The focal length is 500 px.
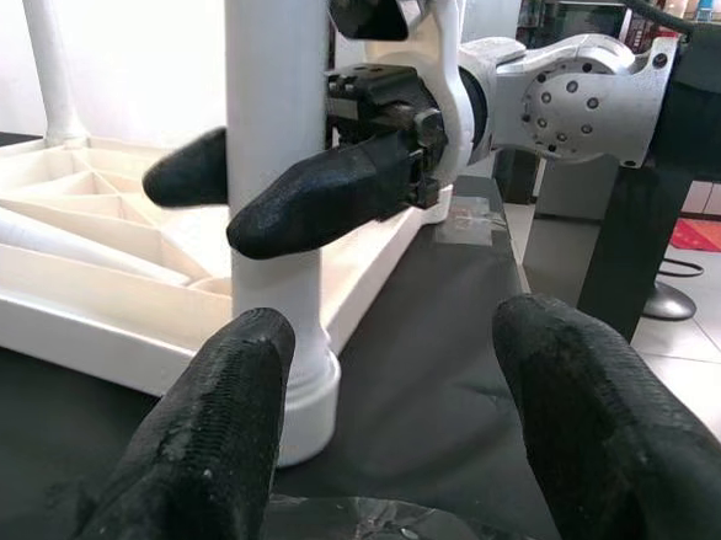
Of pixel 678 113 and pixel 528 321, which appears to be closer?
pixel 528 321

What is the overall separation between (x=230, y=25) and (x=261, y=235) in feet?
0.24

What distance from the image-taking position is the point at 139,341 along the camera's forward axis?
233 mm

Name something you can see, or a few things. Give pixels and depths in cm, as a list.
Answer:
- leg (272, 97): 17.1 cm

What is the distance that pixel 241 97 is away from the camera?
0.17m

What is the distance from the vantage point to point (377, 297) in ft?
1.29

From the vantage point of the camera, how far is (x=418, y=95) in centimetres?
20.3

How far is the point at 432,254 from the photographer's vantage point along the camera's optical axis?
0.48 metres

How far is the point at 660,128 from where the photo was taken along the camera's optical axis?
0.787 ft

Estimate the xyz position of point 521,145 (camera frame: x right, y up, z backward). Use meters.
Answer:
(0.086, 0.067, -0.272)

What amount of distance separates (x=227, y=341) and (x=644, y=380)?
0.06 meters

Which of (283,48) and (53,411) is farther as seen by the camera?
(53,411)

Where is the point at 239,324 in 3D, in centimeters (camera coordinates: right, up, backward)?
(-2.1, -0.9, -8.8)

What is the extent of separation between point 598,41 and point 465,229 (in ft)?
0.99

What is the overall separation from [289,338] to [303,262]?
0.342ft

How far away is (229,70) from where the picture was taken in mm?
172

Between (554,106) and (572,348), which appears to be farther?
(554,106)

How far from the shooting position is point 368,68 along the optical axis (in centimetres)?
21.5
